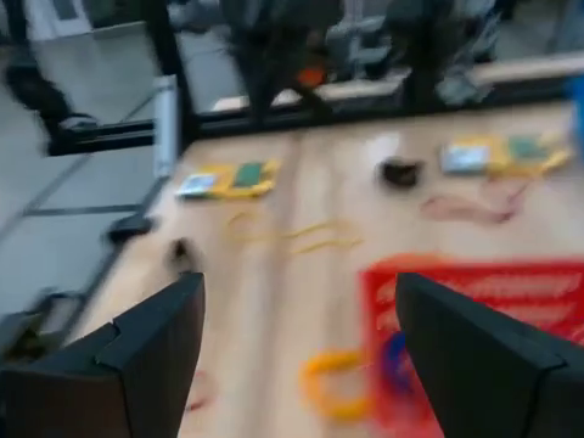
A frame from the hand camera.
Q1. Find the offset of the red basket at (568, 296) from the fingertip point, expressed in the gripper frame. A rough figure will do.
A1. Right: 190 mm, down: 80 mm, forward: 126 mm.

